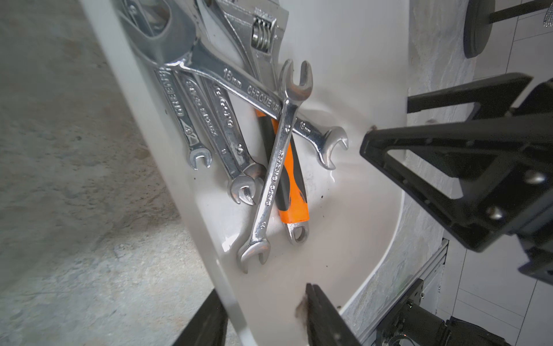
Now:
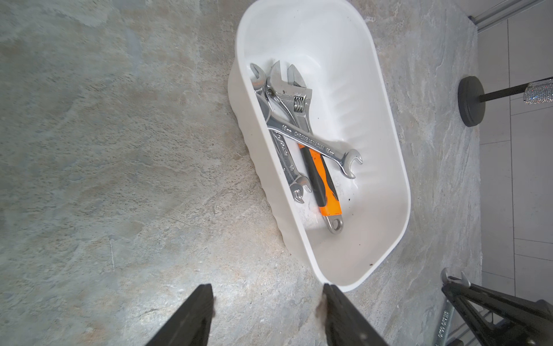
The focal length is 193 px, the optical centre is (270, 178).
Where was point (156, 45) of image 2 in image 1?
out of view
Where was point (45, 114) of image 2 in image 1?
out of view
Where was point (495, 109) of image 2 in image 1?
[499, 34]
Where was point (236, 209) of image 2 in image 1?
[159, 239]
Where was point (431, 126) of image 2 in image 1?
[432, 61]
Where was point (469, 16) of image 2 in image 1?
out of view
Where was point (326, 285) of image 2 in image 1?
on the gripper
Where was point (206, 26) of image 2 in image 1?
out of view
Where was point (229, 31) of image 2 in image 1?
out of view
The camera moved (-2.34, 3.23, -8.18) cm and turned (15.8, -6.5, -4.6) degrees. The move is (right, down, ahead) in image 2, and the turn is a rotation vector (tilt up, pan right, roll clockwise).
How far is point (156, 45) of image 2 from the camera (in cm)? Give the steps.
In image 1: out of view, so can't triangulate
Estimated depth ≈ 16.3 cm
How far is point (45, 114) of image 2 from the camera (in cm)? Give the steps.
In image 1: out of view, so can't triangulate
Estimated depth ≈ 13.2 cm
